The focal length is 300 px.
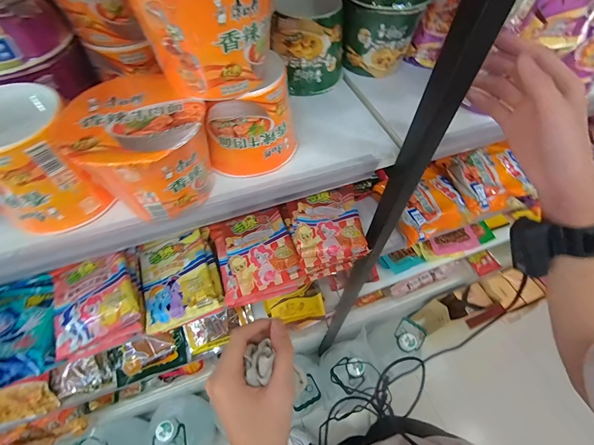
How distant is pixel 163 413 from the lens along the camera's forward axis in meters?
1.18

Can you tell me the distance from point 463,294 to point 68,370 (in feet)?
4.74

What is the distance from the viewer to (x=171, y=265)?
0.53 meters

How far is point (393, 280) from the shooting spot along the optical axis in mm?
925

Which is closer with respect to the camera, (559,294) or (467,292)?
(559,294)

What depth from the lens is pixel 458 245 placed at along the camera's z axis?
99.5cm

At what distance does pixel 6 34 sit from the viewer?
291mm

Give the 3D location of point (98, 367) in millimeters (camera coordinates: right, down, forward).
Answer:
(-504, 367, 758)

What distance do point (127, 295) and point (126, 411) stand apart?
878mm

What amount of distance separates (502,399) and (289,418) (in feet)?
7.90

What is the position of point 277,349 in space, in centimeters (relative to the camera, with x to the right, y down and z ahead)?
(-1.8, 12.0, 28.2)

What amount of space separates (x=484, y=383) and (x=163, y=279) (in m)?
2.38

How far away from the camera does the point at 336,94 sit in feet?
1.59

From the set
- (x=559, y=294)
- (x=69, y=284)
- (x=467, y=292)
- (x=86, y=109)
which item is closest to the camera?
(x=86, y=109)

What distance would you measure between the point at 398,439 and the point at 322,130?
1.624 feet

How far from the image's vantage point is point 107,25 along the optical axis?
0.32m

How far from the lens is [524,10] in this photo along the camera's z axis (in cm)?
34.1

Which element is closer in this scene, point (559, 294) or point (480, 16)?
point (480, 16)

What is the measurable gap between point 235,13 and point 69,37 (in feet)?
0.80

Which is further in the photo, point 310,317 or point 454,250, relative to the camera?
point 454,250

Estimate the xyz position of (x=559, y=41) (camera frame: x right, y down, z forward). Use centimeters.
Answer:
(30.9, -21.2, 35.1)

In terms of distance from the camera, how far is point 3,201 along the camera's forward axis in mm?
289

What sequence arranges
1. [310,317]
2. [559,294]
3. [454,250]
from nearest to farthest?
1. [559,294]
2. [310,317]
3. [454,250]
